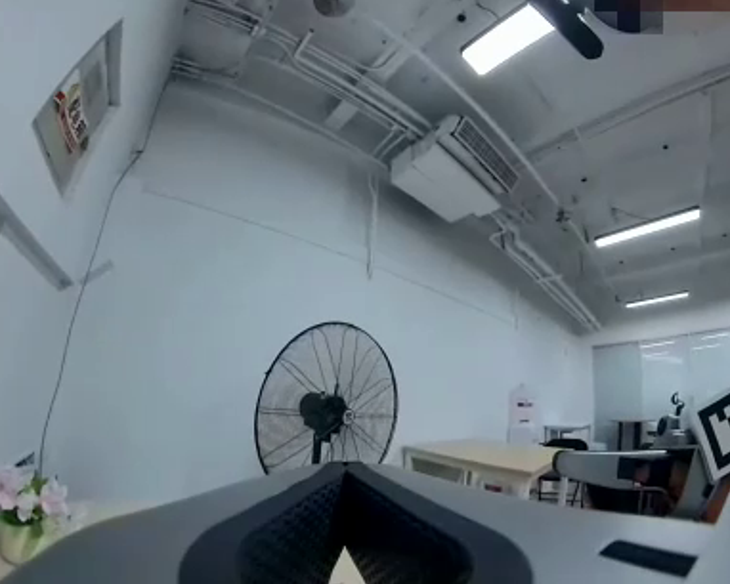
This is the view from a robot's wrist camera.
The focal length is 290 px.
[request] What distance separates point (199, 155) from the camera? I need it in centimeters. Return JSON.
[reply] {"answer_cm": 161.6}
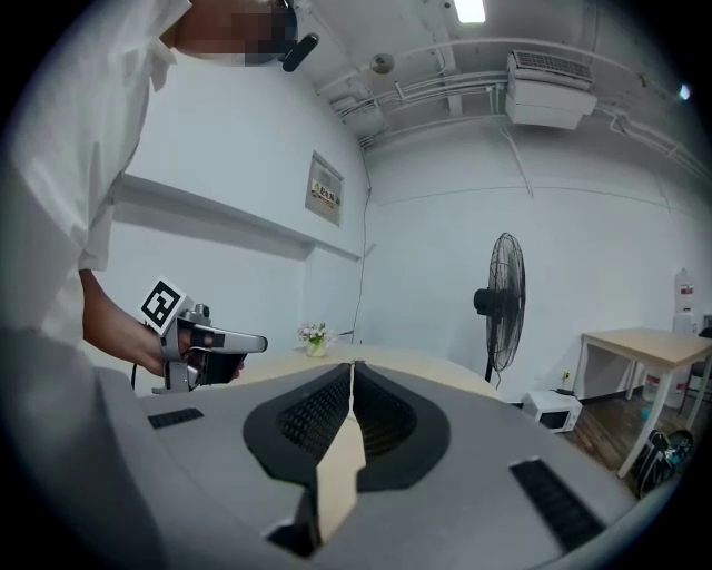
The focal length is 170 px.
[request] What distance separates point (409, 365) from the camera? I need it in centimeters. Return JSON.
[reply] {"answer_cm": 73.9}
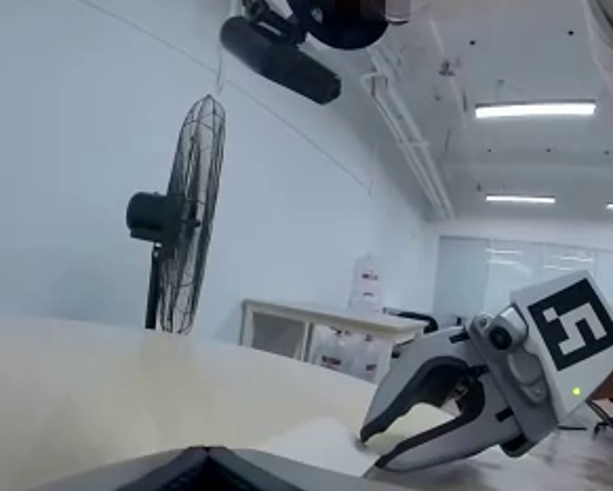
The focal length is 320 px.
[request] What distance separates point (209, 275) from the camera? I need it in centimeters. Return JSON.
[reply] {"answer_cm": 186.3}
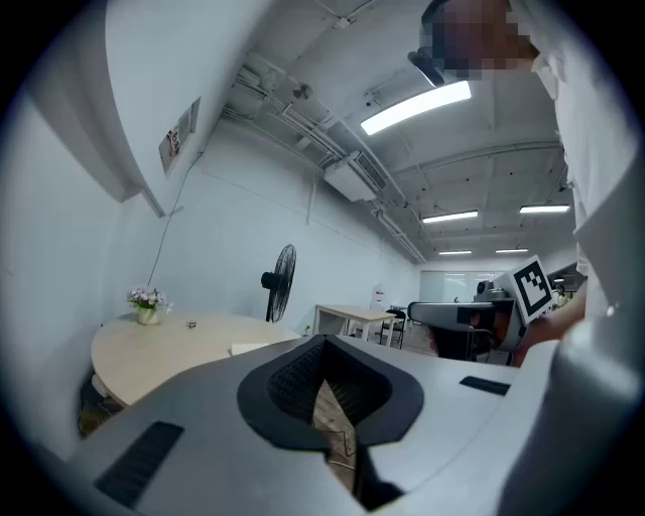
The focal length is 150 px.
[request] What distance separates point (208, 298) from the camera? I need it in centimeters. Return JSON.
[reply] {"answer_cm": 146.8}
